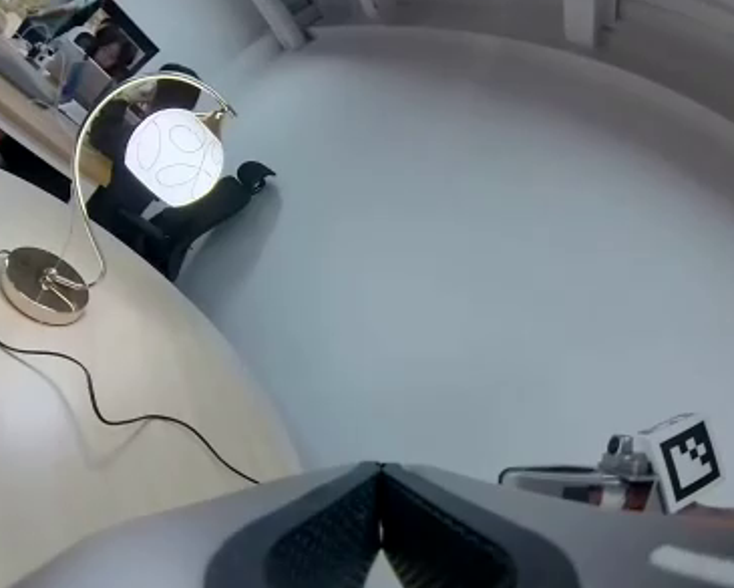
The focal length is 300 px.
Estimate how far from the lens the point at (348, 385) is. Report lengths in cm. 99.5 cm
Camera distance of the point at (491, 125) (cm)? 125.6 cm
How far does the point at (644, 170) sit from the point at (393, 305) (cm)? 113.3 cm
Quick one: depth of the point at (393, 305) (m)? 1.061 m
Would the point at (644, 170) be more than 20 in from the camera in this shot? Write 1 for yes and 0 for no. 1
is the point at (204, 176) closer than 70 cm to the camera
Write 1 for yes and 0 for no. 1
